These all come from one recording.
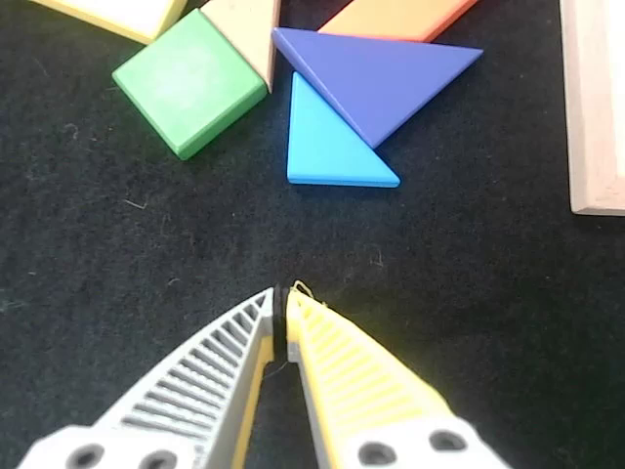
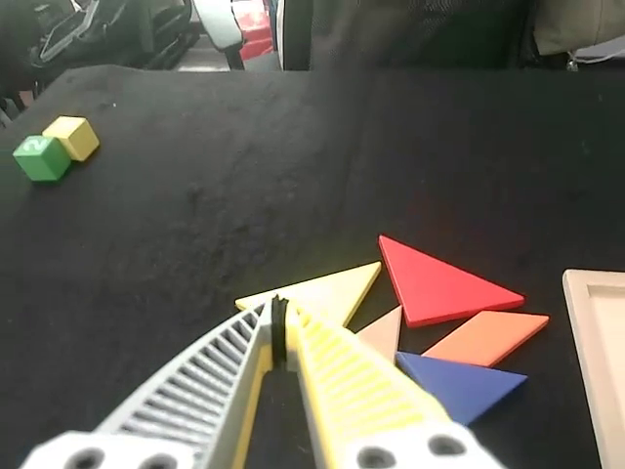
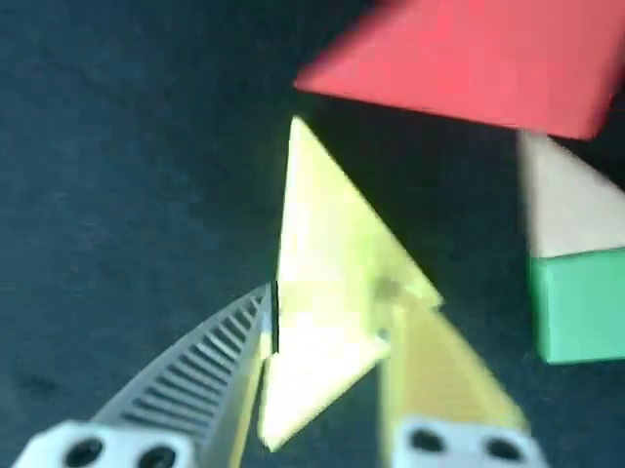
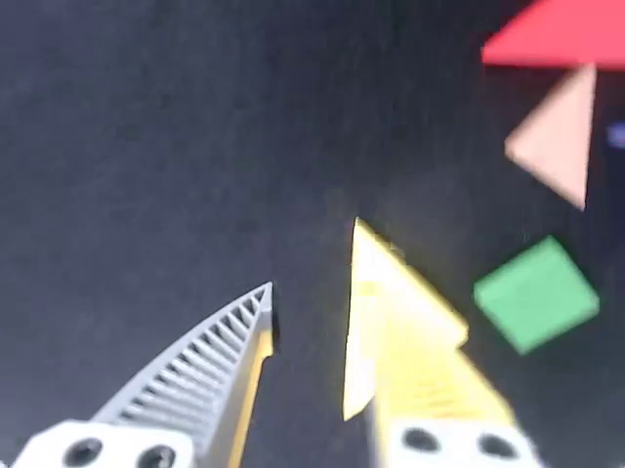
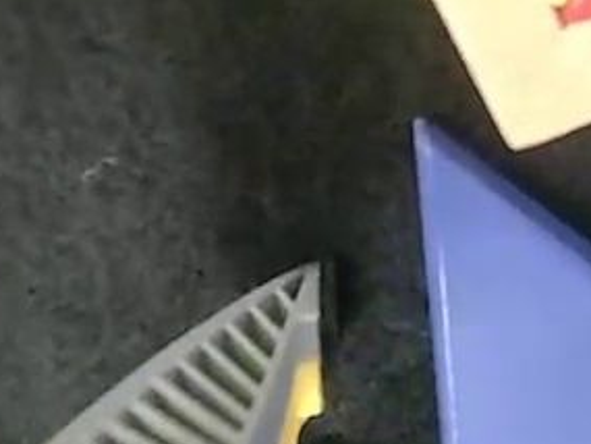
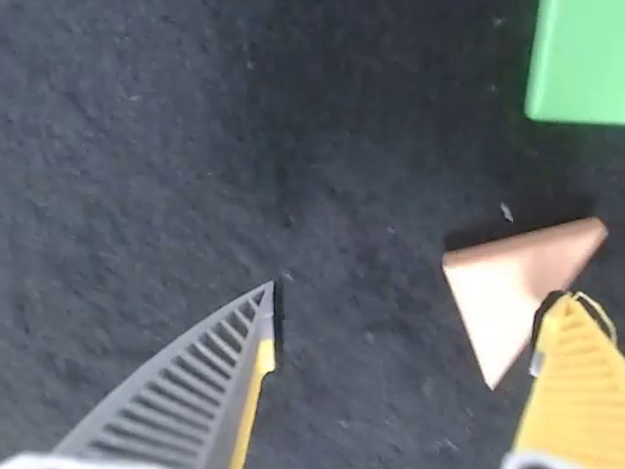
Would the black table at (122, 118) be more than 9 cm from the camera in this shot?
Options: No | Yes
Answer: Yes
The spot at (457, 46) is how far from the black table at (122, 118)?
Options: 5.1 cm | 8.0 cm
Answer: 8.0 cm
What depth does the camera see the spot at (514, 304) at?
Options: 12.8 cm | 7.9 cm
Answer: 12.8 cm
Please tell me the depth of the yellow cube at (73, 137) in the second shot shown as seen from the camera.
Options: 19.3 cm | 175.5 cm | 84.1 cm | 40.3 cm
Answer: 40.3 cm
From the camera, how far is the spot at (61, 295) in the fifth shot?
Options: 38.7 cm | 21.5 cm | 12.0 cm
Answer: 12.0 cm
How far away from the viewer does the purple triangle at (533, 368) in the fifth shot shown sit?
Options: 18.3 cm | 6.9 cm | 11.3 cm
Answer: 11.3 cm
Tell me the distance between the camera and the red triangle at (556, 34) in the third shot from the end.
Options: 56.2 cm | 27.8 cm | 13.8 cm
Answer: 13.8 cm
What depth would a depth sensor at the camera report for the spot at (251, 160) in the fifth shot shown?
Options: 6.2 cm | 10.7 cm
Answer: 10.7 cm
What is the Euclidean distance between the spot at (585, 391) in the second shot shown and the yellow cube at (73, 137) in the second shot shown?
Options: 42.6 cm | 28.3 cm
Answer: 42.6 cm
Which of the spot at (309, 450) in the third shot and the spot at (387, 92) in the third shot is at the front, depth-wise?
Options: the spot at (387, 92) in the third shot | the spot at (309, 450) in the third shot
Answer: the spot at (387, 92) in the third shot
